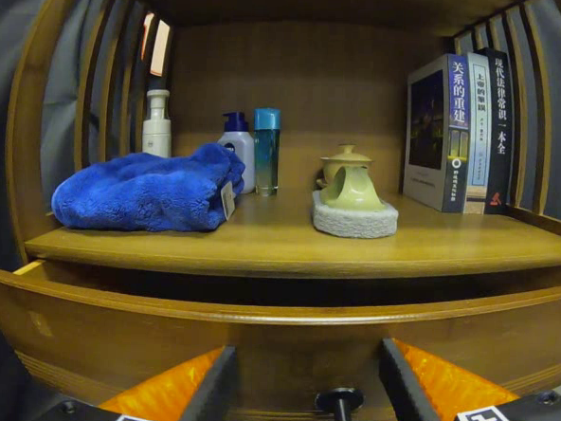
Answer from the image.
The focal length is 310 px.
Of the point at (92, 217) and the drawer at (298, 339), the one nearer the lens is the drawer at (298, 339).
A string stretched from the table at (298, 246) to the point at (438, 29) would measure fifty-seven centimetres.
The estimated depth of the table at (298, 246) from the camera is twenty-four centimetres.
Along the camera's viewing axis, the point at (486, 22) is thirty-four centimetres out.
